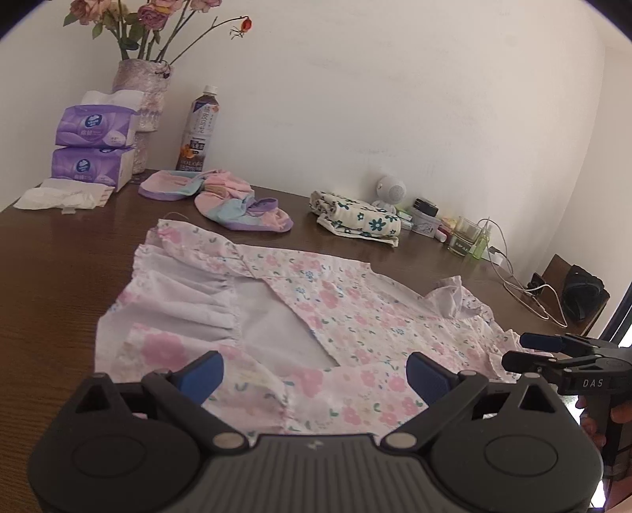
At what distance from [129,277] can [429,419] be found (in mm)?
271

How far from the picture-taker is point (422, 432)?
62 mm

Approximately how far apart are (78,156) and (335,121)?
23.35 inches

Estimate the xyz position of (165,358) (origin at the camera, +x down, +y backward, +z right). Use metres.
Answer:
(0.039, -0.138, -0.080)

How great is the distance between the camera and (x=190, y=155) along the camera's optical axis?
1.772 ft

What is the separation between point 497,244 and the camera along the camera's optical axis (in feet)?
3.617

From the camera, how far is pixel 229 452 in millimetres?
56

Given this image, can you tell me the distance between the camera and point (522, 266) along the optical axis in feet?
4.319

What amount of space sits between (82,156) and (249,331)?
0.403m

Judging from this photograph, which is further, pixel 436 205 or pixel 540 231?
pixel 540 231

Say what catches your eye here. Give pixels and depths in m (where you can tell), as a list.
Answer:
- white cable [514,276]
- floral dress [316,316]: 0.288 m

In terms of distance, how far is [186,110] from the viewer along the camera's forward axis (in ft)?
1.744

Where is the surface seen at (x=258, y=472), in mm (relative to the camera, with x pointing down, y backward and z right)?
(37, -49, -11)

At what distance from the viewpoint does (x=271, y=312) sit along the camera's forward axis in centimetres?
26.6

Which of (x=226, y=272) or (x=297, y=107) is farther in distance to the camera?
(x=297, y=107)

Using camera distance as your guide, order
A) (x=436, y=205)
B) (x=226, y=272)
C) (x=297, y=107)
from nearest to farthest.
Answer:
(x=226, y=272) < (x=297, y=107) < (x=436, y=205)

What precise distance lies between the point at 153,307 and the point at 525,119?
1342 millimetres

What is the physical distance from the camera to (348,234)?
558 millimetres
